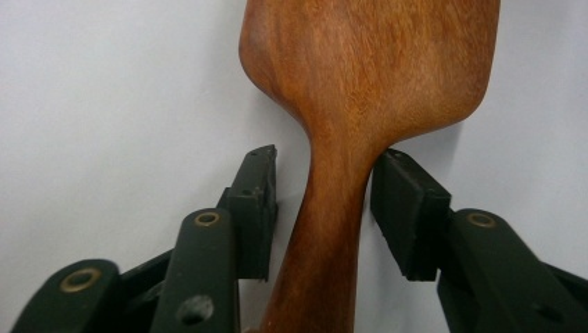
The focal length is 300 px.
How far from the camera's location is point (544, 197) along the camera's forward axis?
115 millimetres

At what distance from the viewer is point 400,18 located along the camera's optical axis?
8.0cm

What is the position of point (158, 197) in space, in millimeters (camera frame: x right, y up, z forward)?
(-51, -12, 112)

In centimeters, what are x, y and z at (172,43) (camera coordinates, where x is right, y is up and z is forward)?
(-5.5, 5.5, 13.4)

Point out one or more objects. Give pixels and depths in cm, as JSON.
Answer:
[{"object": "handle", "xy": [333, 229], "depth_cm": 7.8}]

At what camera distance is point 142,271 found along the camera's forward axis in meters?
0.063

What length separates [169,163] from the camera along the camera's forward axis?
117 millimetres

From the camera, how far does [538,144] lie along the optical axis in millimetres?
122

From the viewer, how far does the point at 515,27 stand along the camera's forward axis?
141mm

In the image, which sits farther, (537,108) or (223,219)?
(537,108)

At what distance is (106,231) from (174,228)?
2.5cm

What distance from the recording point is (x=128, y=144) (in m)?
0.119

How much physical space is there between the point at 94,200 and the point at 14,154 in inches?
1.57

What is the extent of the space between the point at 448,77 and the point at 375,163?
0.099 ft

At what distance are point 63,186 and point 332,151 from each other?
0.104m

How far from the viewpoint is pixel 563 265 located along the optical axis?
0.107 metres

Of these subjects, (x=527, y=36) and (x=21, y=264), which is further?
(x=527, y=36)

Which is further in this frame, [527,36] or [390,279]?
[527,36]
